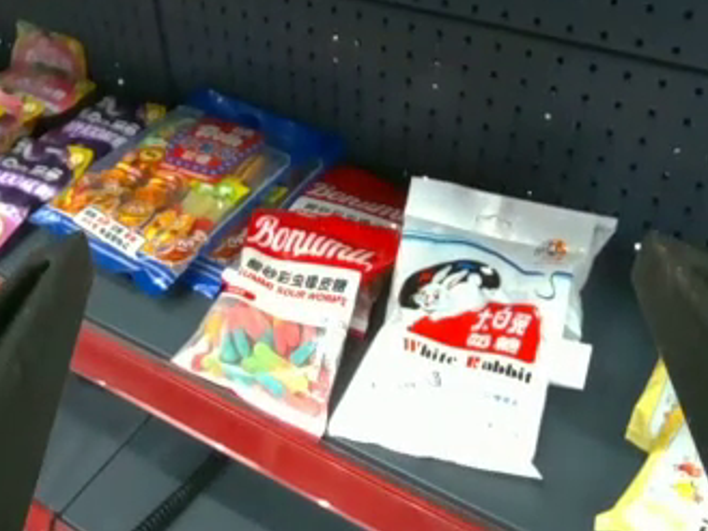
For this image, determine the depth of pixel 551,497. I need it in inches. 18.0 inches
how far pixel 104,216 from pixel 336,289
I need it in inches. 8.7 inches
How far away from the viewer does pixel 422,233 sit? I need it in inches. 21.9 inches
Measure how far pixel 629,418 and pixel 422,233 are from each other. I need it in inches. 7.8 inches
